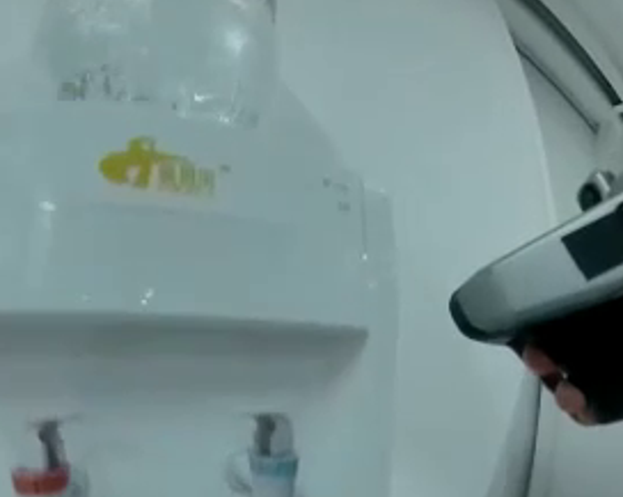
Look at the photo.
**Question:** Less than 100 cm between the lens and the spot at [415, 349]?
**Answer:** yep

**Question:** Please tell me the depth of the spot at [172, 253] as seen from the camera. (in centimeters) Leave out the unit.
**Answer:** 15.4

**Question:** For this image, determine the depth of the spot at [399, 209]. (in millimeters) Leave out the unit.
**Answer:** 804

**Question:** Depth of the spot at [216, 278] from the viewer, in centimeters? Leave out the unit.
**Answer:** 16.1

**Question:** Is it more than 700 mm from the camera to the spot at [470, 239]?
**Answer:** yep

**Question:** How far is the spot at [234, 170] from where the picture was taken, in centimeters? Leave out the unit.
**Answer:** 18.1

